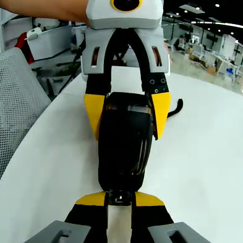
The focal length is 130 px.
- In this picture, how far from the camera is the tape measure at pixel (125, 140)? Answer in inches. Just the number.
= 4.1
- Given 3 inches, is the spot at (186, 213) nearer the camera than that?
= No.
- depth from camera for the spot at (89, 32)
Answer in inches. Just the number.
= 4.9
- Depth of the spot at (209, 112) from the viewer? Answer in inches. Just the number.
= 10.5
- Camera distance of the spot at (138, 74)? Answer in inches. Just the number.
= 16.0
